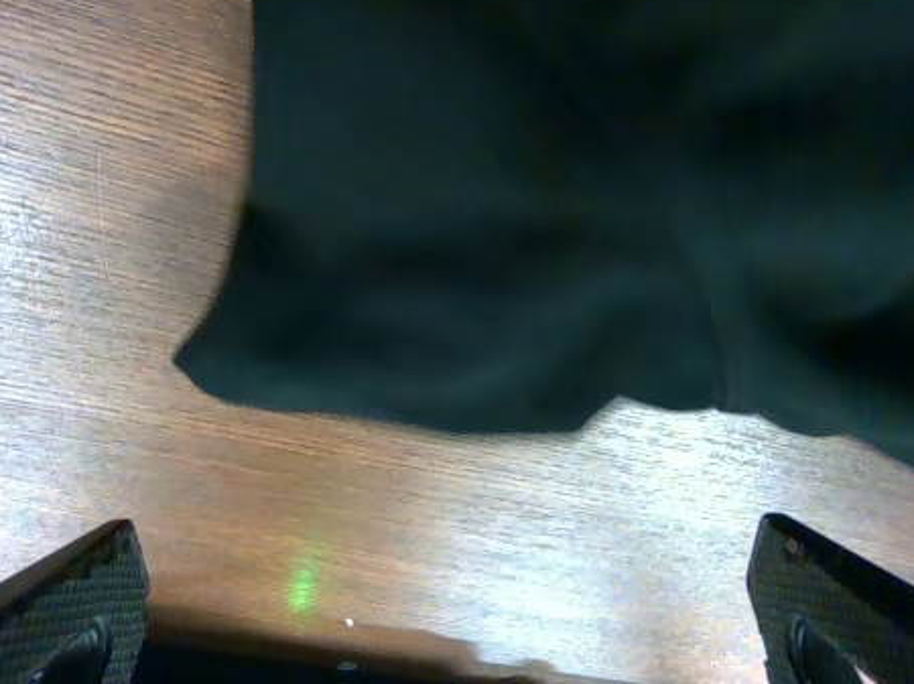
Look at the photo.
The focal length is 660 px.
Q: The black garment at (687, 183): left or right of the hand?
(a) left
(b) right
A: (b)
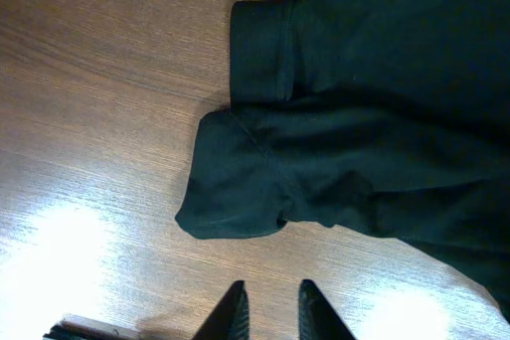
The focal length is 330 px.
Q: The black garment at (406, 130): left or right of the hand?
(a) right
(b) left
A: (a)
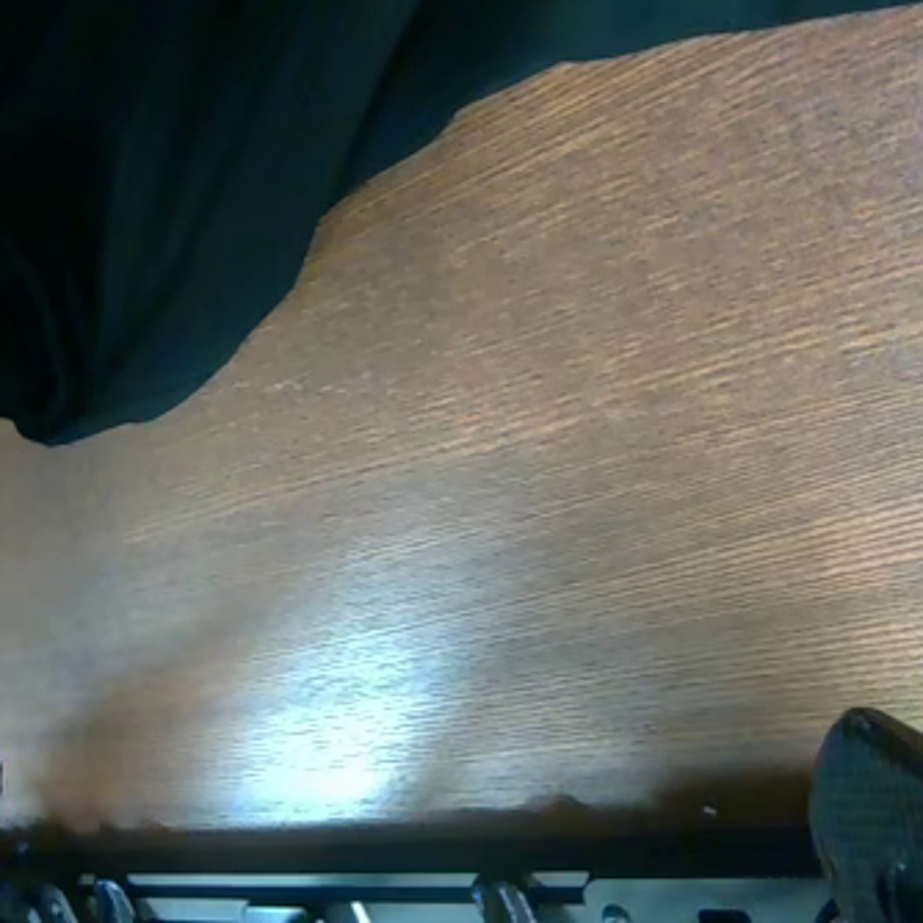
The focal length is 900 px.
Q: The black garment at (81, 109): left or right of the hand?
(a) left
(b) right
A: (a)
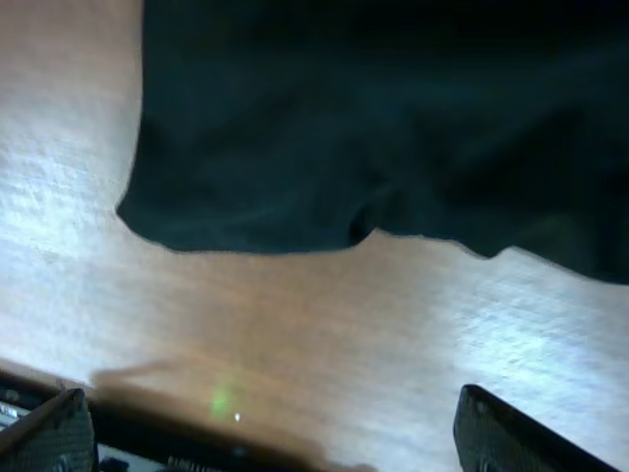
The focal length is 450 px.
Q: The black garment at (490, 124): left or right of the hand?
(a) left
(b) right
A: (b)
